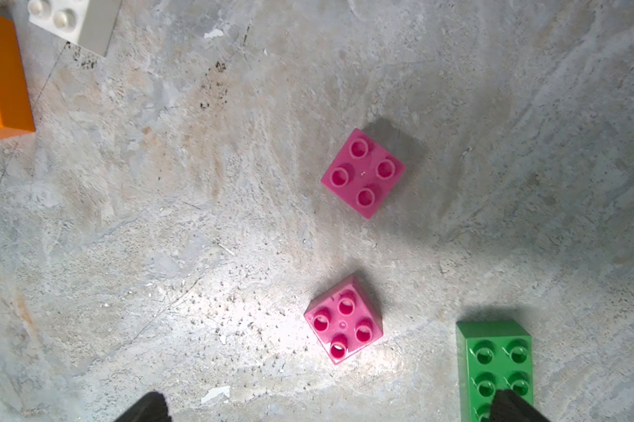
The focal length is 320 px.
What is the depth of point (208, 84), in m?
0.19
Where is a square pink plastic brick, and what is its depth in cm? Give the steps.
Pixel: (362, 176)
Endpoints: (337, 154), (388, 193)
Size in the image = sqrt((388 - 337)^2 + (193 - 154)^2) = 64 px
Actual size ≈ 3.2 cm
Distance = focal length * actual size / size in the image = 320 * 3.2 / 64 = 16.0 cm
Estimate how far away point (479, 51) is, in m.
0.17
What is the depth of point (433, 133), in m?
0.18
